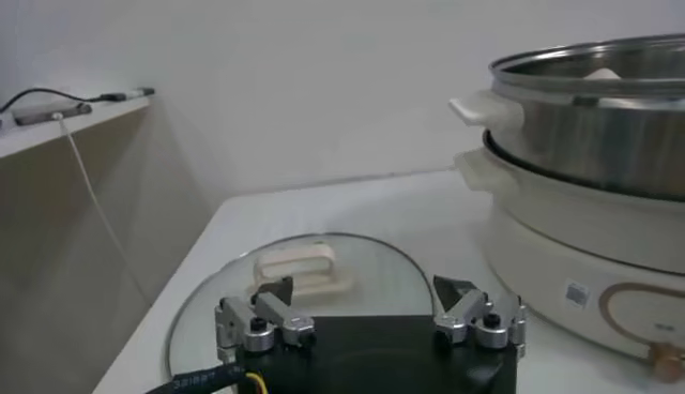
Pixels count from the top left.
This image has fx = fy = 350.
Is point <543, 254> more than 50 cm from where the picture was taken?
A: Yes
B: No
B: No

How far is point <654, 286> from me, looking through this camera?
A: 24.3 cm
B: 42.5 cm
A: 24.3 cm

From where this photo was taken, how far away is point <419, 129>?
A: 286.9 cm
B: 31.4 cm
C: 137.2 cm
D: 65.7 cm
D: 65.7 cm

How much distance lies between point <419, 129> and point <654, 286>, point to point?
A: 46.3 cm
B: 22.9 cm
A: 46.3 cm

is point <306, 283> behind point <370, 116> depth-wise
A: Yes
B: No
B: No

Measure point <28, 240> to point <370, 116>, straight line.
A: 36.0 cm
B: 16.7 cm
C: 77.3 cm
C: 77.3 cm

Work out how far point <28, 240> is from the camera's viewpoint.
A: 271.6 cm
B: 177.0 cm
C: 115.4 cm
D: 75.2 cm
D: 75.2 cm

